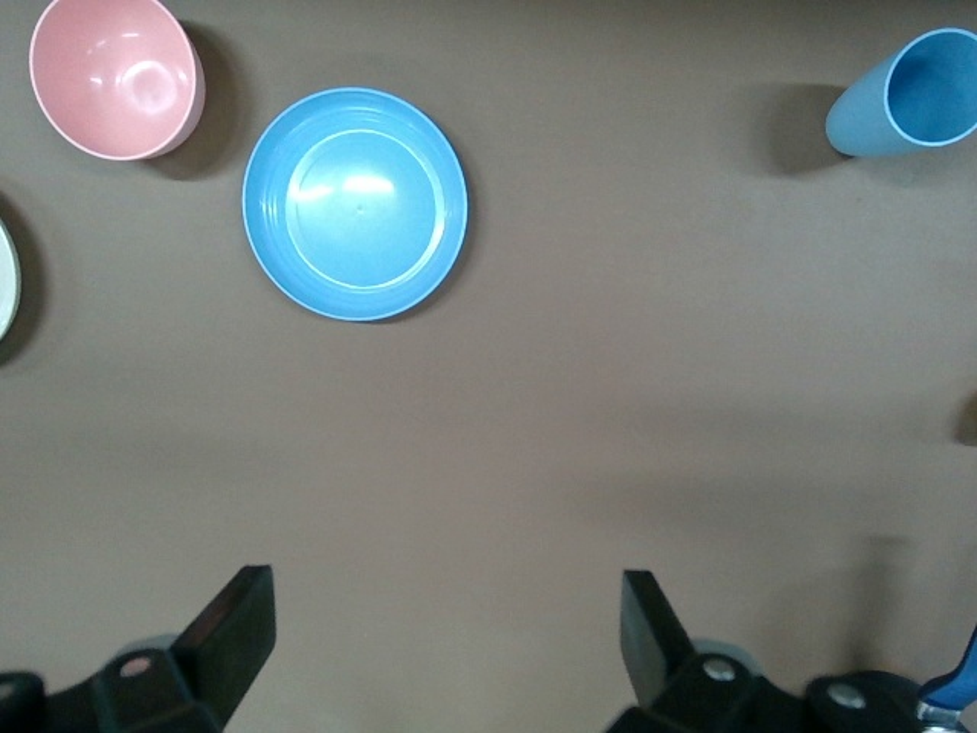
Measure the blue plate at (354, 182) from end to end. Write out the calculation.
Physical span ≈ 19.8 cm
Opposite edges: (354, 89), (354, 319)
Span in the image = 319 − 89 = 230 px
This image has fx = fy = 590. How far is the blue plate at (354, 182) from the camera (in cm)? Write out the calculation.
Distance = focal length × physical span / span in the image = 590 × 19.8 / 230 = 50.8 cm
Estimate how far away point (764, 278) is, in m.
0.536
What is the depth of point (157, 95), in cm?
51.1
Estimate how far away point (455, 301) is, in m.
0.548
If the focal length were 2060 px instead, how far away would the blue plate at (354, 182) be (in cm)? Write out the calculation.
Distance = focal length × physical span / span in the image = 2060 × 19.8 / 230 = 177.3 cm
